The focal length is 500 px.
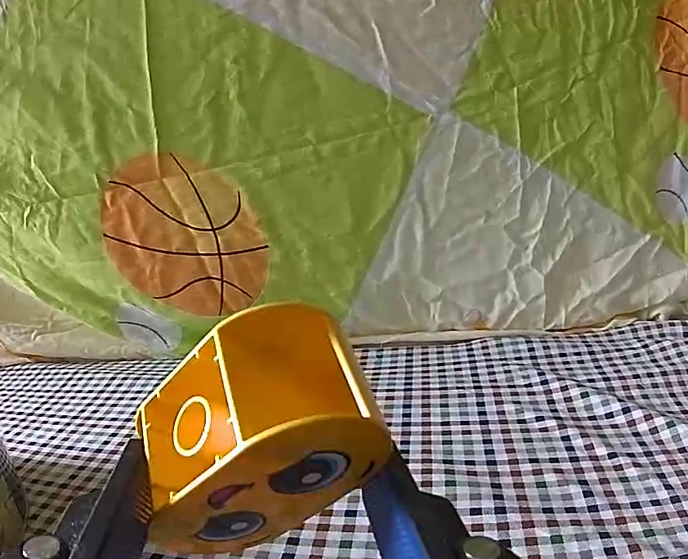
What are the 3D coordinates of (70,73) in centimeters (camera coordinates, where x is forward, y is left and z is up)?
(39.0, 24.4, 20.0)

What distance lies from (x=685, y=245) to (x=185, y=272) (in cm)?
49.4

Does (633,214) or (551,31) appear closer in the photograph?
(551,31)

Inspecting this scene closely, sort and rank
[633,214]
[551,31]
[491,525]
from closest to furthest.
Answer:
[491,525] → [551,31] → [633,214]

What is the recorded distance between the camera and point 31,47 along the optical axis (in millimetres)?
381

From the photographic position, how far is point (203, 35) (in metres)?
0.388

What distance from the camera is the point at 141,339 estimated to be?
48.4cm

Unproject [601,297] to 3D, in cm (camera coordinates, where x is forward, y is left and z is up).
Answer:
(44.1, -25.1, -1.3)

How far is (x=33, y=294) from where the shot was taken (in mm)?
464

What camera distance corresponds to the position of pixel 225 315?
460mm

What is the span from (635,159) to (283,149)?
32.8 cm

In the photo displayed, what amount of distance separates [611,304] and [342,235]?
27.0 centimetres

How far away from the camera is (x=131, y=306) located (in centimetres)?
46.3

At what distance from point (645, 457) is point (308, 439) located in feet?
0.917

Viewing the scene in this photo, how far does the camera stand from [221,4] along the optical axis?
0.382 meters

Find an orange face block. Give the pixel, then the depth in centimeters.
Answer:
(263,442), 8.2 centimeters

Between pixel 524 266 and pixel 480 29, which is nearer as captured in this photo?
pixel 480 29

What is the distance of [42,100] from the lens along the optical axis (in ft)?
1.289
